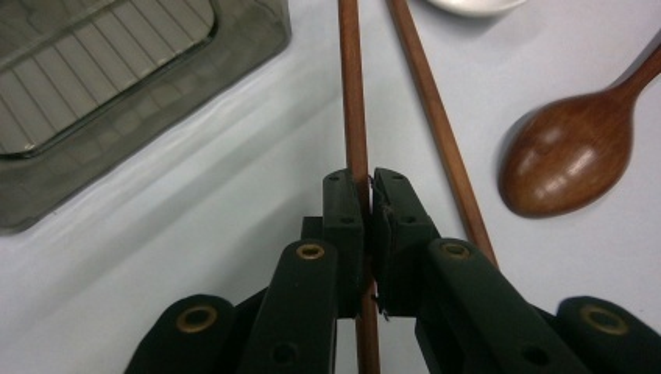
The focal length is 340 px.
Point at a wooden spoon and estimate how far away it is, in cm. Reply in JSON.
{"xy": [574, 147], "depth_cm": 13.2}
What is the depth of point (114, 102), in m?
0.118
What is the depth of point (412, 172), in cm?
14.4
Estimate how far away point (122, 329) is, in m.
0.124
